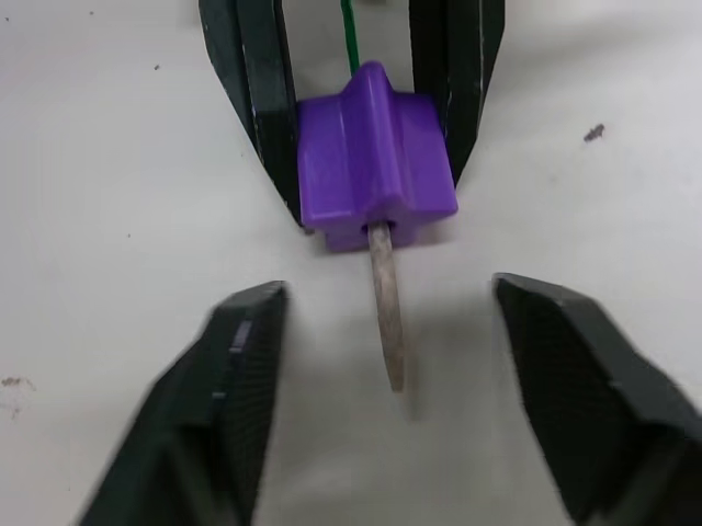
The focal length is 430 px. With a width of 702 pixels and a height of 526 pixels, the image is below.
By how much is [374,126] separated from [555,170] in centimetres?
5.5

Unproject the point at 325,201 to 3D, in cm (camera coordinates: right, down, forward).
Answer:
(-0.5, -1.2, 8.9)

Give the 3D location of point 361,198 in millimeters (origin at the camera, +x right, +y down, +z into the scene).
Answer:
(2, -12, 87)

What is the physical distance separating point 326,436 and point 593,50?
0.127 m

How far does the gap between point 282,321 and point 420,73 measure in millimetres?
68

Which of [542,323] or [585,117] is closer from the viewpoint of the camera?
[542,323]

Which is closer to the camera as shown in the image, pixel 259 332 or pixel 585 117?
pixel 259 332

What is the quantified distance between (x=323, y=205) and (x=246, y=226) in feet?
0.096

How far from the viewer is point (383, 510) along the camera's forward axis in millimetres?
88

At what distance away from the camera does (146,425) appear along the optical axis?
0.210 feet

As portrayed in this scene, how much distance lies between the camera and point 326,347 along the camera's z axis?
3.91 inches

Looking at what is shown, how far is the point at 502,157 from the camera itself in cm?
11.3

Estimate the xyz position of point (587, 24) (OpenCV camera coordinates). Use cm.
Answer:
(6.9, -6.8, 12.3)

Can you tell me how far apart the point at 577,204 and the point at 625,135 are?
0.087ft

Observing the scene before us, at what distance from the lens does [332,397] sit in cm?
9.6

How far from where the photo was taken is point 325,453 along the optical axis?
9.2 centimetres

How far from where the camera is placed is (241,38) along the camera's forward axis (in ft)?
0.275

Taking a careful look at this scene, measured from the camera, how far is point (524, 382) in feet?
0.297

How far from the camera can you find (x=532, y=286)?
0.095 metres
